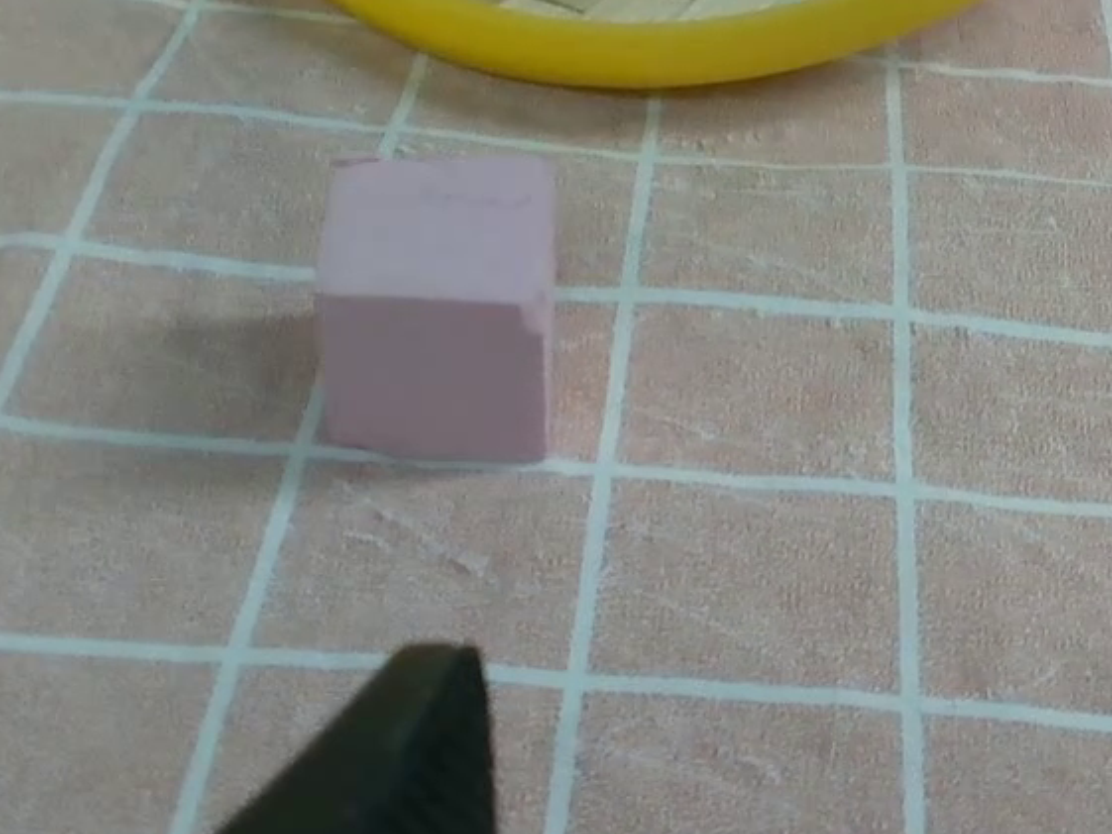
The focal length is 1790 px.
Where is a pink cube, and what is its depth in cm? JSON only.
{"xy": [437, 240], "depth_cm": 27.2}
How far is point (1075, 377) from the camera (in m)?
0.308
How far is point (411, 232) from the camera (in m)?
0.272
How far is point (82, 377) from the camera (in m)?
0.294
